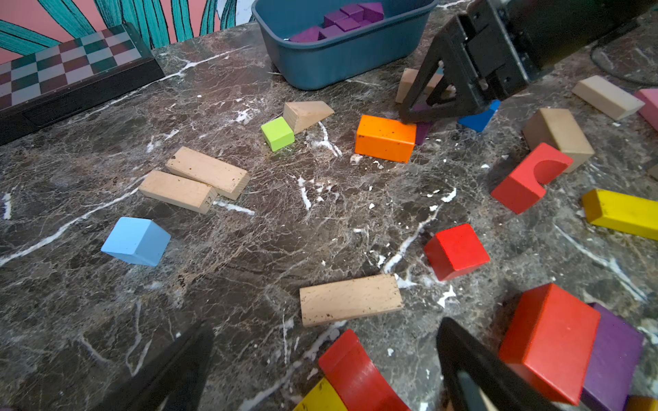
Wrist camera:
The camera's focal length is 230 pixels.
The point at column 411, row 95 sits 21.9 centimeters from the camera.
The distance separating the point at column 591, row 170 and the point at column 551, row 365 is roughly 21.2 centimeters.
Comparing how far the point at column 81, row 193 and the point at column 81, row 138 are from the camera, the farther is the point at column 81, row 138.
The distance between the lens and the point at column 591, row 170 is 23.8 centimeters.
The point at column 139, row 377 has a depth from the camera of 6.5 centimeters.
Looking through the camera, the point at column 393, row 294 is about 17.3 centimeters away.
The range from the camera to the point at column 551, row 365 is 13.6 centimeters.
